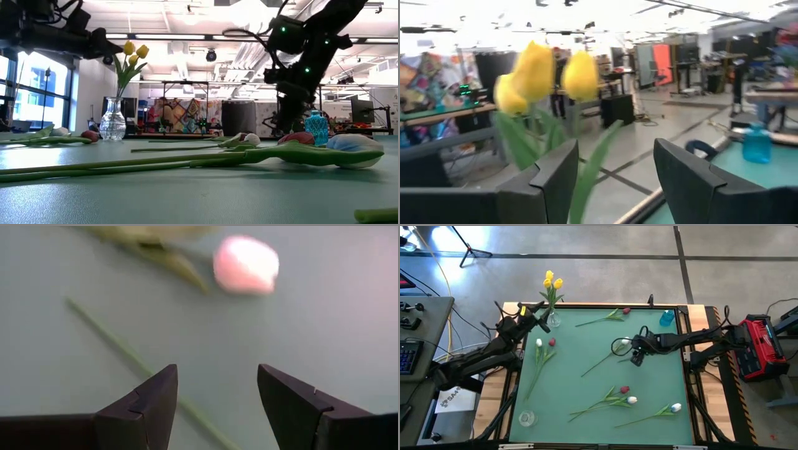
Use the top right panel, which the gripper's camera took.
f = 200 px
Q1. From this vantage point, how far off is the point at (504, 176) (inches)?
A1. Approximately 96.3 in

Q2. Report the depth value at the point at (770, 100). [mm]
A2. Approximately 1401 mm

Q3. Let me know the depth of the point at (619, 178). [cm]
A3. Approximately 214.7 cm

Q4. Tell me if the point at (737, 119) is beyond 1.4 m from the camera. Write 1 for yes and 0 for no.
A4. 1

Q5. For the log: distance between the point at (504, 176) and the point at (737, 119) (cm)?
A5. Approximately 267.9 cm

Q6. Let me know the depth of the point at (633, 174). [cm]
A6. Approximately 218.8 cm

